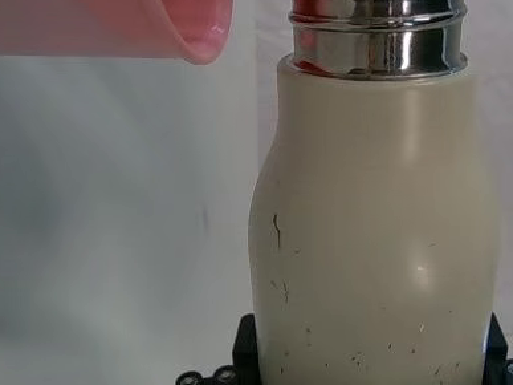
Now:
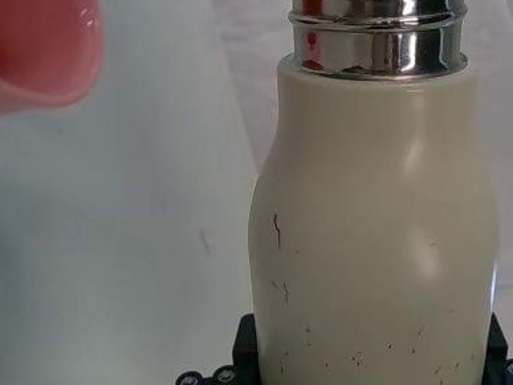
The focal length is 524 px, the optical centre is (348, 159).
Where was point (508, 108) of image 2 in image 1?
[511, 158]
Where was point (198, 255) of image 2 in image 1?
[197, 231]
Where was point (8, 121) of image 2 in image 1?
[73, 56]
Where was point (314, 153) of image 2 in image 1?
moved
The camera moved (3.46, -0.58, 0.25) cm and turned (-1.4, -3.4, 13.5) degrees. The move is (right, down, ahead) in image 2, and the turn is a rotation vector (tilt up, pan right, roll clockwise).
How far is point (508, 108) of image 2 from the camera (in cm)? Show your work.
Same point in image 1: (511, 158)
Lens distortion: small
With the camera's turn undone = (511, 158) rotated by (1.4, 3.4, -13.5) degrees = (539, 103)
Shift in x = 539 - 508 = 31 px
Pixels from centre = 539 - 348 = 191 px
Depth = (focal length * move right - pixels from centre * move ahead) / shift = (524 * 3.46 - 191 * 0.25) / 31 = (1813.04 - 47.75) / 31 = 1765.29 / 31 = 56.9 cm
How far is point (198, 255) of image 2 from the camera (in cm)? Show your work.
Same point in image 1: (197, 231)
Lens distortion: small
With the camera's turn undone = (197, 231) rotated by (1.4, 3.4, -13.5) degrees = (249, 246)
Shift in x = 249 - 198 = 51 px
Pixels from centre = 249 - 348 = -99 px
Depth = (focal length * move right - pixels from centre * move ahead) / shift = (524 * 3.46 - (-99) * 0.25) / 51 = (1813.04 - (-24.75)) / 51 = 1837.79 / 51 = 36.0 cm
